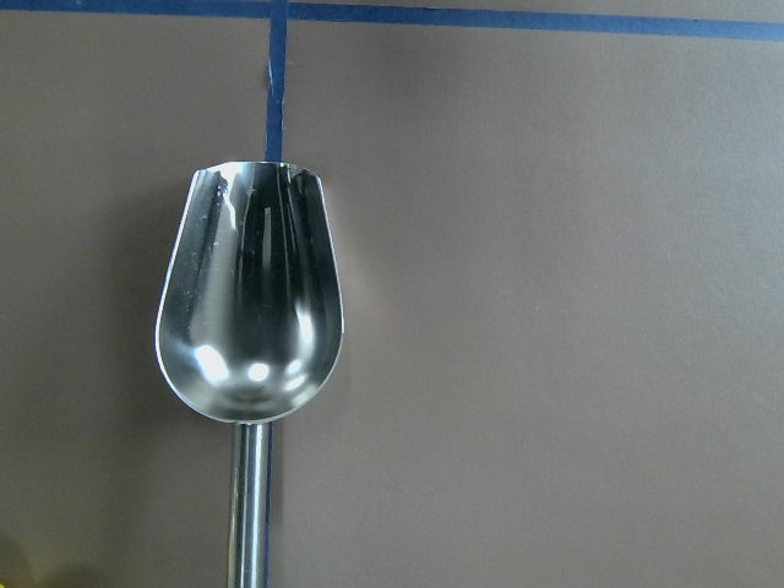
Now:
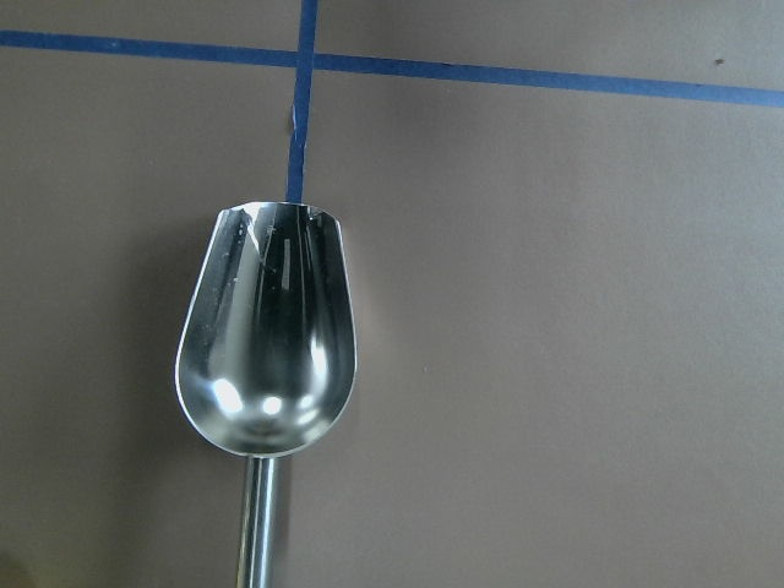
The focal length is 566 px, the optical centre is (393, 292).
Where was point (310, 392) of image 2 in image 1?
[297, 357]
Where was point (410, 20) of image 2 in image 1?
out of view
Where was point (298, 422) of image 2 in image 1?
[286, 387]
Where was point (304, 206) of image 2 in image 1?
[283, 165]
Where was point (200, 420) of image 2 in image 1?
[183, 388]
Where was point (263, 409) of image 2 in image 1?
[250, 376]
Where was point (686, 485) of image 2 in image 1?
[691, 440]
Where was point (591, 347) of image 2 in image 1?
[588, 301]
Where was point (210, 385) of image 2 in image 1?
[192, 352]
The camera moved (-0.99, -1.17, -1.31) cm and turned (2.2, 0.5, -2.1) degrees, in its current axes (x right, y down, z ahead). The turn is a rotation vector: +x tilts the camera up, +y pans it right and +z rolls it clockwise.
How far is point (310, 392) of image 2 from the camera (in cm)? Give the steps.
Same point in image 1: (297, 357)
Lens distortion: small
Without the rotation = (297, 357) rotated by (-2.2, -0.5, 2.1) degrees = (289, 376)
Disparity in x = 289 − 310 = -21 px
Pixels from centre = 289 − 393 = -104 px
Depth = (focal length × move right − pixels from centre × move ahead) ÷ disparity = (566 × (-0.99) − (-104) × (-1.31)) ÷ (-21) = (-560.34 − 136.24) ÷ (-21) = -696.58 ÷ (-21) = 33.2 cm
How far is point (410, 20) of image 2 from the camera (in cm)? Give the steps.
Same point in image 1: out of view, so can't triangulate
Depth ≈ 35.7 cm
